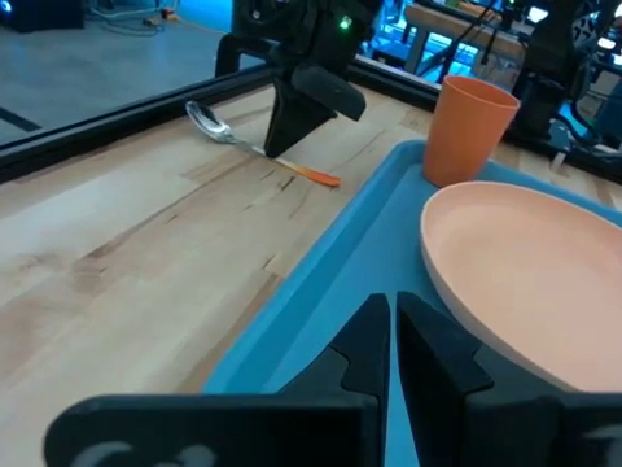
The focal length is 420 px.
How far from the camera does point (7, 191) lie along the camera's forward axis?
1.015ft

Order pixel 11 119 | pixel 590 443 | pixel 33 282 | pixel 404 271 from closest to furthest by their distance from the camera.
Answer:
pixel 590 443 < pixel 33 282 < pixel 404 271 < pixel 11 119

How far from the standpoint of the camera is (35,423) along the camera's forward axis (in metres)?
0.193

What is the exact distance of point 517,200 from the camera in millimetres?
396

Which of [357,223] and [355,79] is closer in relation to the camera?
[357,223]

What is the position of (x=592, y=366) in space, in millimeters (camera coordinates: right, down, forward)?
(195, 92, 269)

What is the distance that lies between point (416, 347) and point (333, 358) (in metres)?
0.020

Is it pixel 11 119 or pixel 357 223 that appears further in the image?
pixel 11 119

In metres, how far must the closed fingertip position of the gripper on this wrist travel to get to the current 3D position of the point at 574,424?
0.075

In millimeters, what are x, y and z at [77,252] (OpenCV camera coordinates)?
(-146, 12, 277)

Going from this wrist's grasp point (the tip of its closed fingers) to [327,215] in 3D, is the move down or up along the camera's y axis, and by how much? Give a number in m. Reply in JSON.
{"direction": "up", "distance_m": 0.035}

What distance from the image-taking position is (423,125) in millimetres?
597

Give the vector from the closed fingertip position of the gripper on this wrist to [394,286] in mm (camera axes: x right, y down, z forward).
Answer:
(41, 18, 196)

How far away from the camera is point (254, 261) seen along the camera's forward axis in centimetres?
30.0

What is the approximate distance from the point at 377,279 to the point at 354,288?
2.3cm

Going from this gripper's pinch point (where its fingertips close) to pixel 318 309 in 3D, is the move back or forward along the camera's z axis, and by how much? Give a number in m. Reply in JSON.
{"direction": "forward", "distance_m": 0.164}

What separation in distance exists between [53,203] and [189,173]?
4.08 inches

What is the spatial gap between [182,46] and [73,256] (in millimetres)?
3414

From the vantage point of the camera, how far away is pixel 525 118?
61.2 centimetres

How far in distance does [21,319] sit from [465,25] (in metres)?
1.937

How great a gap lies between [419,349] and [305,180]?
0.333 m

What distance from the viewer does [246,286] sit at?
0.921ft

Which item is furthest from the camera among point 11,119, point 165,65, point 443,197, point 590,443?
point 165,65

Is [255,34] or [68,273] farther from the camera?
[255,34]

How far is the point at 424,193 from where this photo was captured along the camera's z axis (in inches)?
16.77

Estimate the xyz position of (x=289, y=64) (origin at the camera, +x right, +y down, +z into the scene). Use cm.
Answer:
(-1.9, -15.9, 39.9)

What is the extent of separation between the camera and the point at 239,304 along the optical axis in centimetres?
26.7
